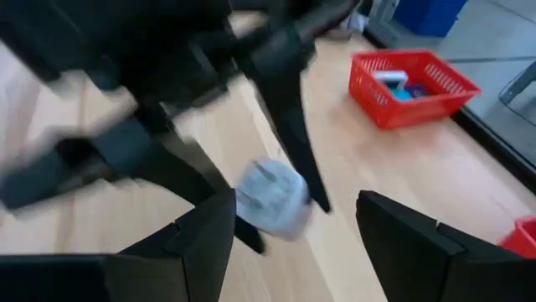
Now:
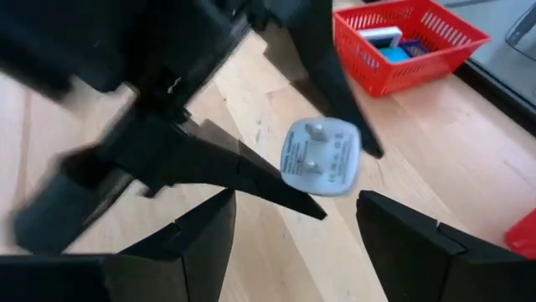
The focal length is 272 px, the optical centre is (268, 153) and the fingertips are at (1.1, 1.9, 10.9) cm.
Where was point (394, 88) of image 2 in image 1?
[399, 123]
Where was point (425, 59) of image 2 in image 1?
[426, 102]
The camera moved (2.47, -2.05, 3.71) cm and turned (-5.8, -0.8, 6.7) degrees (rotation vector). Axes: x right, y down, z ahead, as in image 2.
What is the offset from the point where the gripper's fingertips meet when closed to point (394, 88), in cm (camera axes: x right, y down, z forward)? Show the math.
Match in image 1: (399, 123)
Lens distortion: small
With the camera's turn undone = (399, 123) rotated by (5.8, 0.8, -6.7) degrees = (400, 79)
Disparity in y = 79 - 88 = -9 px, too small to triangulate
Depth by eye: about 31.8 cm
Right of the camera: about 14.9 cm
Down from the camera: about -7.7 cm
From the fingertips = (right, down, depth) - fingertips = (14.9, -7.7, 31.8) - (1.1, 1.9, 10.9) = (13.8, -9.6, 20.9) cm
Is that point where the fingertips would close? no
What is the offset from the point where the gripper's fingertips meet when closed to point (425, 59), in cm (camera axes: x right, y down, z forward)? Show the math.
Match in image 1: (426, 102)
Lens distortion: small
With the camera's turn undone = (426, 102) rotated by (5.8, 0.8, -6.7) degrees = (427, 53)
Disparity in y = 53 - 59 = -6 px, too small to triangulate
Depth by eye: about 28.5 cm
Right of the camera = (x - centre x) * depth / focal length = (425 - 268) * 28.5 / 272 = 16.5 cm
Down from the camera = (y - centre y) * depth / focal length = (59 - 153) * 28.5 / 272 = -9.8 cm
From the fingertips = (right, down, depth) - fingertips = (16.5, -9.8, 28.5) - (1.1, 1.9, 10.9) = (15.4, -11.7, 17.6) cm
Is that point where the fingertips would close? no
